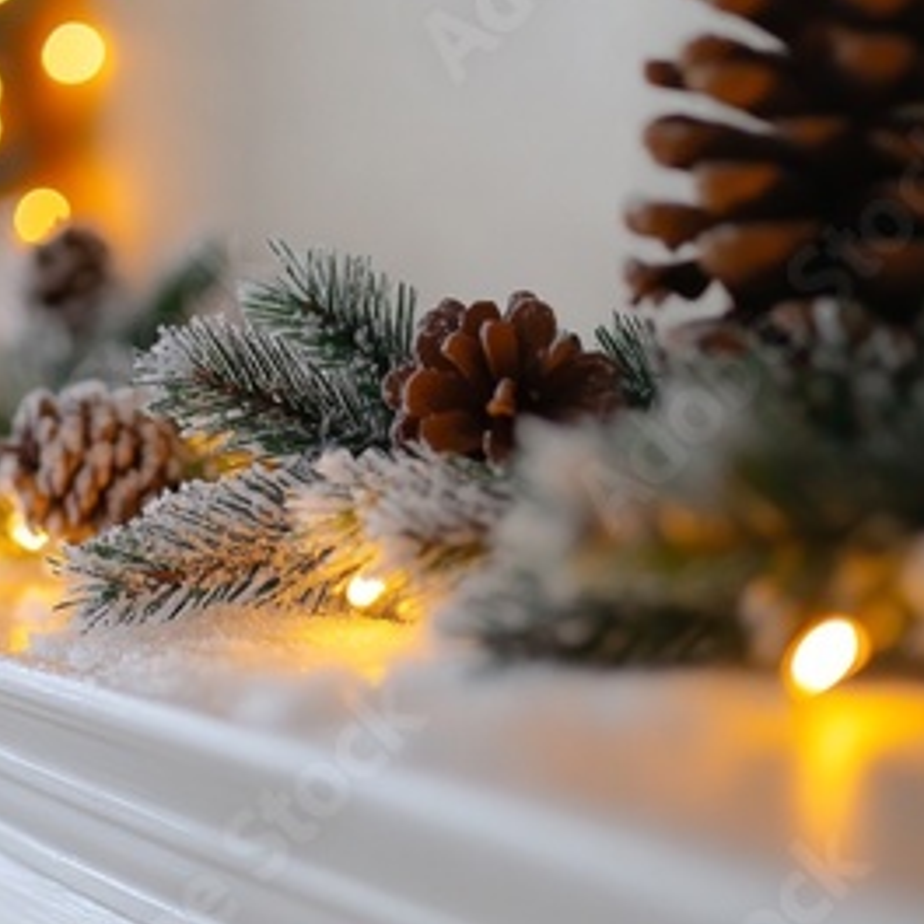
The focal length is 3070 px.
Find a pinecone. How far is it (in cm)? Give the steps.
Pixel: (495, 379)
Endpoints: (386, 393), (610, 362)
Size in the image = sqrt((610 - 386)**2 + (393 - 362)**2) = 226 px
Real size ~ 5.5 cm
Distance from the camera = focal length * real size / size in the image = 3070 * 5.5 / 226 = 74.7 cm
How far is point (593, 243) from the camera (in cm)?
97.3
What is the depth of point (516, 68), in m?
1.032
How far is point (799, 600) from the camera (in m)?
0.649
